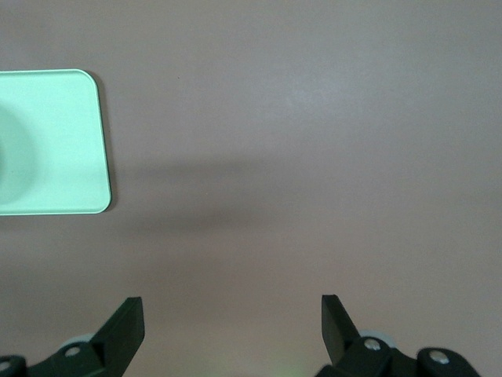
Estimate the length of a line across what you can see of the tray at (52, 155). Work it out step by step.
Actual size ≈ 27.1 cm
Edge pixels: (52, 70), (55, 214)
Size in the image = √((55 - 52)² + (214 - 70)²) = 144 px
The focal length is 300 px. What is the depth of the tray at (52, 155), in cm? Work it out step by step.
Depth = focal length × actual size / size in the image = 300 × 27.1 / 144 = 56.5 cm
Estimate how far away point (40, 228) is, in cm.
61.2
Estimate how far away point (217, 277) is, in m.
0.62
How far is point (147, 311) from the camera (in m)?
0.65
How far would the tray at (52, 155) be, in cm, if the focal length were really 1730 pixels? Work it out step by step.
Depth = focal length × actual size / size in the image = 1730 × 27.1 / 144 = 325.6 cm
